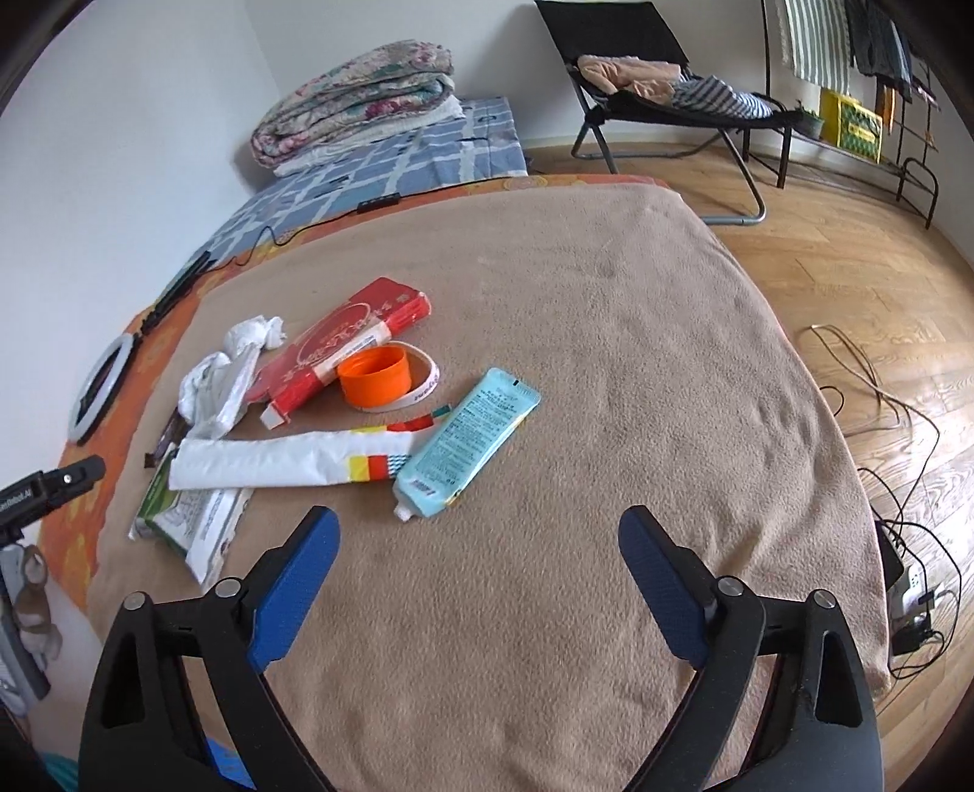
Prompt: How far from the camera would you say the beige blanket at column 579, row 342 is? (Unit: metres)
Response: 0.248 m

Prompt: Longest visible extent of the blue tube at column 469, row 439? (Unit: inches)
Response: 4.3 in

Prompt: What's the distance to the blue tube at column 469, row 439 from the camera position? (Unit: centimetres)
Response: 20.7 cm

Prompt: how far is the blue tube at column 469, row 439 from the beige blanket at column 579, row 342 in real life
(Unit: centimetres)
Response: 10.5 cm

